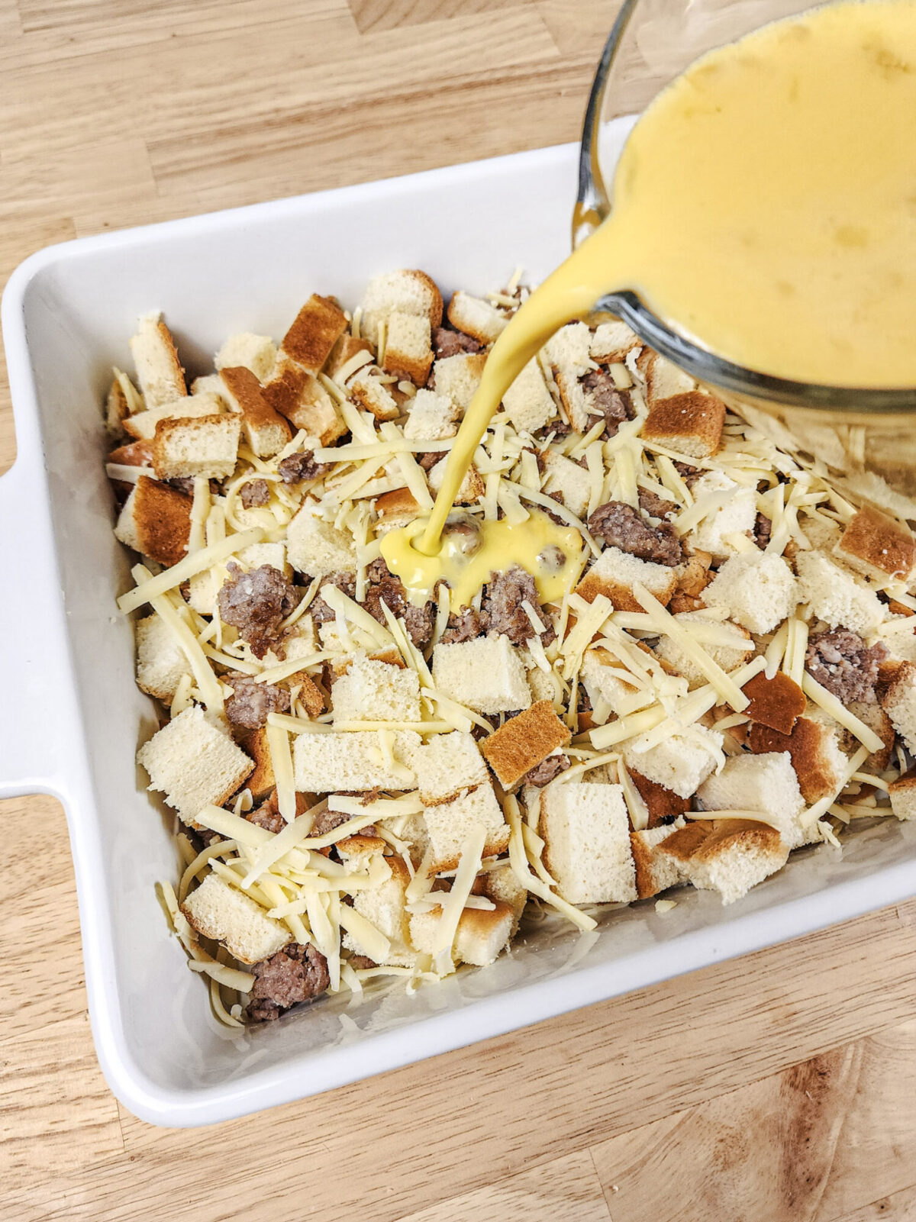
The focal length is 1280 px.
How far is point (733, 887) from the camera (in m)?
0.33
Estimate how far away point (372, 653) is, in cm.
36.0
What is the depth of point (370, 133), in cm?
45.8
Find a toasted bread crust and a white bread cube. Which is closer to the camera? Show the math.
Toasted bread crust: pixel (162, 520), depth ≈ 36.7 cm
White bread cube: pixel (727, 854), depth ≈ 32.4 cm
Depths: 32.4 < 36.7
Closer to the camera: white bread cube
